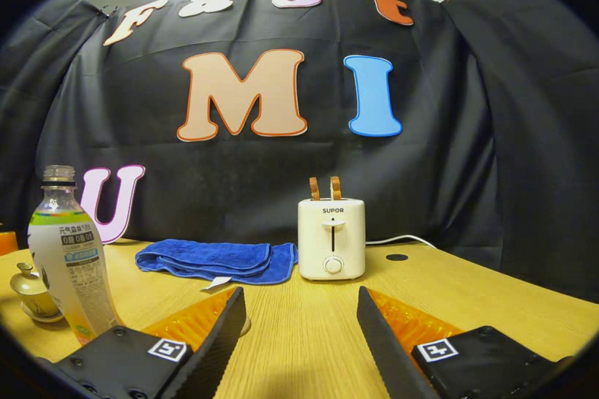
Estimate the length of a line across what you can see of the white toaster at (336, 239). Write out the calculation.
Actual size ~ 12.5 cm
Edges: (298, 239), (364, 239)
Size in the image = 364 - 298 = 66 px
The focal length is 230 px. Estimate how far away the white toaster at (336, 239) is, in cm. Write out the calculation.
Depth = focal length * actual size / size in the image = 230 * 12.5 / 66 = 43.6 cm
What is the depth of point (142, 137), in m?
0.631
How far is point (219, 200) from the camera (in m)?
0.671
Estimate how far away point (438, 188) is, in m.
0.674
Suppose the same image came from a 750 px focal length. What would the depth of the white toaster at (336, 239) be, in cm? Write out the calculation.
Depth = focal length * actual size / size in the image = 750 * 12.5 / 66 = 142.0 cm
